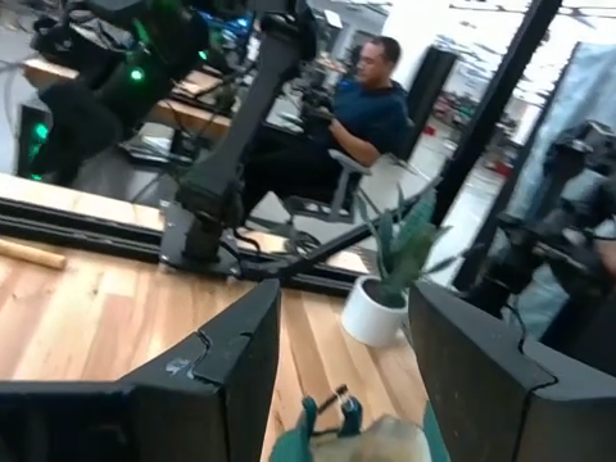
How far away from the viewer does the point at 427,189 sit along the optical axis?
2.291 ft

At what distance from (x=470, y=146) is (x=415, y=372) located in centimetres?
36.8

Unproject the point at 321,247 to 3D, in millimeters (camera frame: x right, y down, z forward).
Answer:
(23, 28, 718)

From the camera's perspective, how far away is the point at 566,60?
7.760 feet

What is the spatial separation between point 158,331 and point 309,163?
55.75 inches

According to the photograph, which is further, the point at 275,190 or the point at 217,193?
the point at 275,190

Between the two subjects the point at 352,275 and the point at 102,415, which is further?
the point at 352,275

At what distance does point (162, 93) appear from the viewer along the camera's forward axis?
393 millimetres

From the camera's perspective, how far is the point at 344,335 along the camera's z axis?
0.664m

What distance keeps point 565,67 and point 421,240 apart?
7.943ft

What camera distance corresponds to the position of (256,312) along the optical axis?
0.276 feet

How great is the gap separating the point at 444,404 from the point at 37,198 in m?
0.752

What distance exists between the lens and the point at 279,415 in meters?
0.479

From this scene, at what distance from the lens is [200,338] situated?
73mm

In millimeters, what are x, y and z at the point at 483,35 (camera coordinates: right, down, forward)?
(1694, -1891, 3998)

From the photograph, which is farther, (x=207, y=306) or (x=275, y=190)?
(x=275, y=190)

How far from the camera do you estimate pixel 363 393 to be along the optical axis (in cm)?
56.2

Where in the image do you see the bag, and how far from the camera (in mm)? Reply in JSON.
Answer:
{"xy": [372, 443], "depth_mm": 320}
